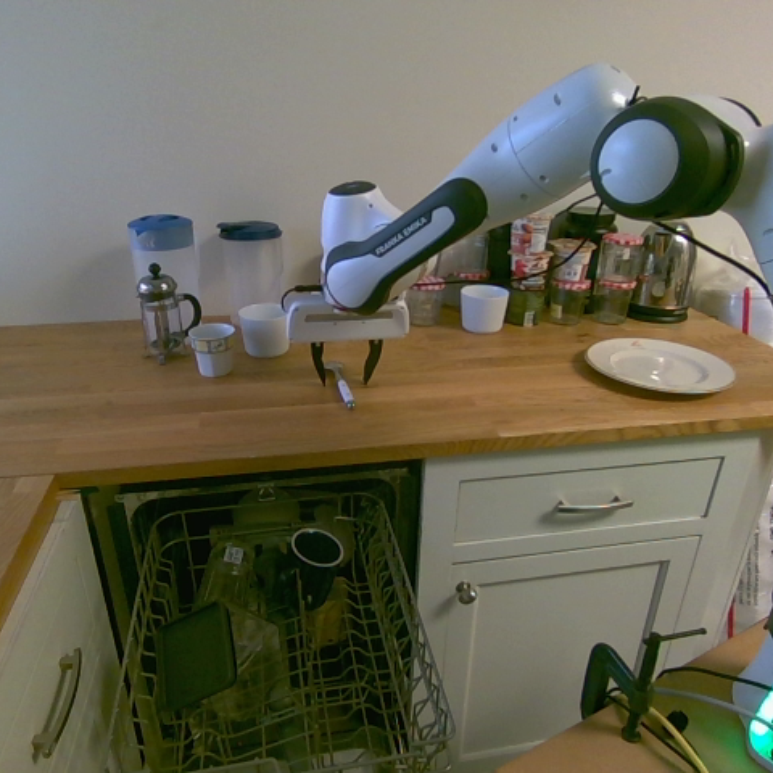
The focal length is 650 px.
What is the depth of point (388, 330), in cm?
104.9
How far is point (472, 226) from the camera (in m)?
0.728
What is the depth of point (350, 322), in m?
1.033
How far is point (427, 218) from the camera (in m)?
0.743
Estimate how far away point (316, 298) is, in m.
1.011
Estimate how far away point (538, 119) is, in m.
0.665
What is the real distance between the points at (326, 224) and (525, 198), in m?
0.311
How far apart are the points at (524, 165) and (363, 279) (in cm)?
23.5
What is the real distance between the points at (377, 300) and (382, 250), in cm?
7.0
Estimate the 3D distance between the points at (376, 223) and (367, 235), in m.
0.049
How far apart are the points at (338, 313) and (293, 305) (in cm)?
7.3
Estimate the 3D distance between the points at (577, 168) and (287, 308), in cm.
49.5
